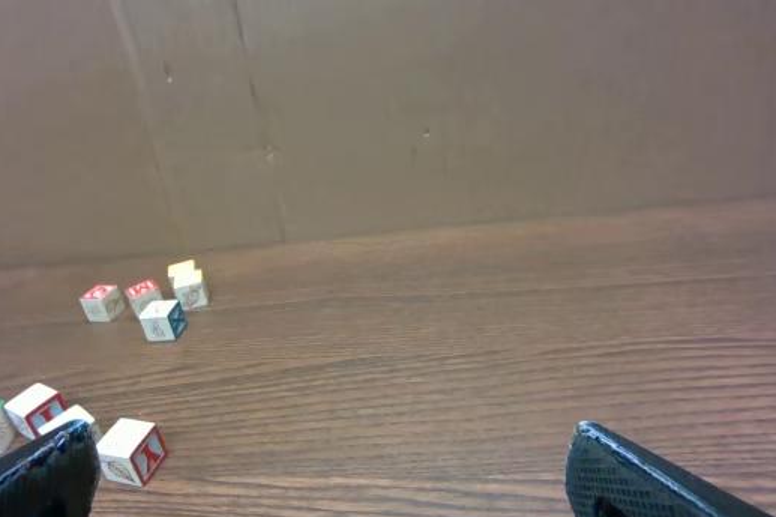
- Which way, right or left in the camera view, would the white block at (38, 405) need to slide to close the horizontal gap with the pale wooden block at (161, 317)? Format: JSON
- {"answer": "right"}
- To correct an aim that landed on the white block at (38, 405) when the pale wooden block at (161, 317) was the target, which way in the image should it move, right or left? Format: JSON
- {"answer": "right"}
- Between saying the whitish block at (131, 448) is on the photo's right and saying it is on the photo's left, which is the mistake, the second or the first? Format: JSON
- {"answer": "the first"}
